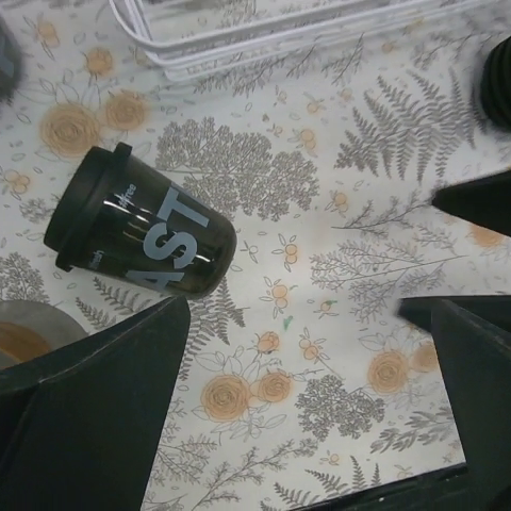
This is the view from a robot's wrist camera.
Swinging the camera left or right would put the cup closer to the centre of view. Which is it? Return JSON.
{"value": "left"}
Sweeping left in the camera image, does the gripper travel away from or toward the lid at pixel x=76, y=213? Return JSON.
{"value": "toward"}
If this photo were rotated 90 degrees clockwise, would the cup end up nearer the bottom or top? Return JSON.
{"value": "top"}
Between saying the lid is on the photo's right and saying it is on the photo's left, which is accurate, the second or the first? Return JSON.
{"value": "the second"}
